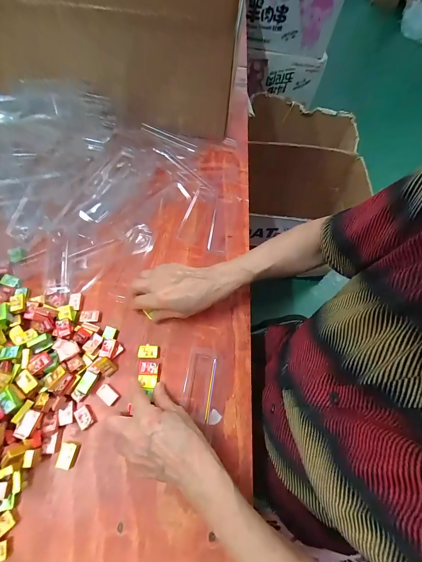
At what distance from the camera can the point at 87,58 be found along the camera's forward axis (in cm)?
48.3

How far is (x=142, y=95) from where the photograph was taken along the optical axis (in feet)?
1.67

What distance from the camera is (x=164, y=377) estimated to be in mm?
357

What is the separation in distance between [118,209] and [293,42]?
1.77 metres

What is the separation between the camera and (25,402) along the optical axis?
31.0 centimetres

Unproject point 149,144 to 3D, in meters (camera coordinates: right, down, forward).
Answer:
(-0.122, -0.271, 0.518)

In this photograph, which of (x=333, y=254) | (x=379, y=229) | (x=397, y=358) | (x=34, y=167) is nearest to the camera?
(x=397, y=358)

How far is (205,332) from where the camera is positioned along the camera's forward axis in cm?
38.7

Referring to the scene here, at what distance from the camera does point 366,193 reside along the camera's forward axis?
1.20 metres

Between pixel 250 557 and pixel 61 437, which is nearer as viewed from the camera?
pixel 250 557

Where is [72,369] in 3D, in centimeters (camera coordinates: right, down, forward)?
(-18.1, 11.6, 34.0)

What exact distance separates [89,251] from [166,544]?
388mm

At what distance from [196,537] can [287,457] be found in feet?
0.46

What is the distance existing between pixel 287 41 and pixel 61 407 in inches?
80.52

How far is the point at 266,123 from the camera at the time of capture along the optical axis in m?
1.41

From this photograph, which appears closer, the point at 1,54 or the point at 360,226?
the point at 360,226

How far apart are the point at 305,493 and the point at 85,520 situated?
10.39 inches

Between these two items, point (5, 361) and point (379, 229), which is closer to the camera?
point (379, 229)

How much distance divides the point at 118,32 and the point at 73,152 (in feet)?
0.66

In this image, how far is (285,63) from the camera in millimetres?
1560

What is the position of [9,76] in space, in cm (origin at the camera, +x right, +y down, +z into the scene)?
(-41.1, -41.9, 53.2)

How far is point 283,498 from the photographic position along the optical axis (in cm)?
37.8

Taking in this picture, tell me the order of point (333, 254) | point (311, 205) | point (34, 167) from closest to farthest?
point (333, 254) < point (34, 167) < point (311, 205)
